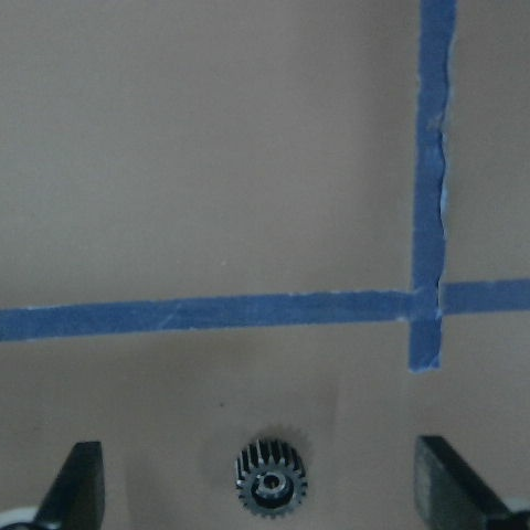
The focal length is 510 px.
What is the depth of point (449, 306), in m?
0.154
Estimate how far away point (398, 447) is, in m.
0.164
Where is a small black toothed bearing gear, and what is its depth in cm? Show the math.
Pixel: (272, 483)
Edge pixels: (236, 478), (305, 478)
Apparent size = 305 - 236 = 69 px
Real size ~ 2.1 cm
Depth = focal length * real size / apparent size = 510 * 2.1 / 69 = 15.5 cm
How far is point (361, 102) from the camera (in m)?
0.141
